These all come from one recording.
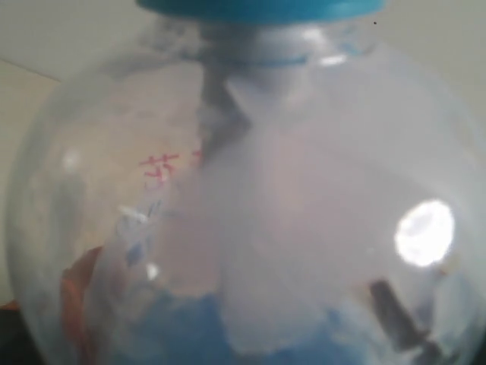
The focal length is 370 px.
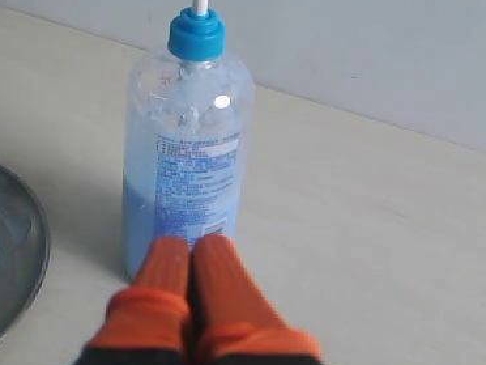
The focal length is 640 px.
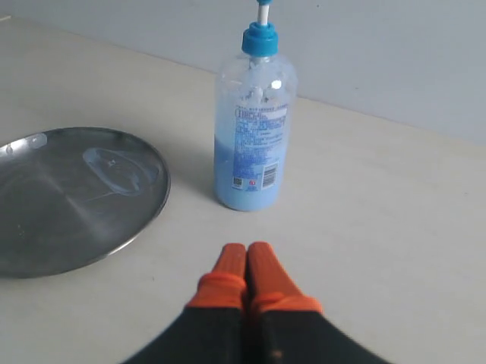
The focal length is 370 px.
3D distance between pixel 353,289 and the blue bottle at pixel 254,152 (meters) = 0.176
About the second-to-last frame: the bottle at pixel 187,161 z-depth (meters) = 0.411
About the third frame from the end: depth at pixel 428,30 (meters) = 0.317
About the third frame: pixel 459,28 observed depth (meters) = 0.535
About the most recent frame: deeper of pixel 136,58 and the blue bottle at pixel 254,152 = pixel 136,58
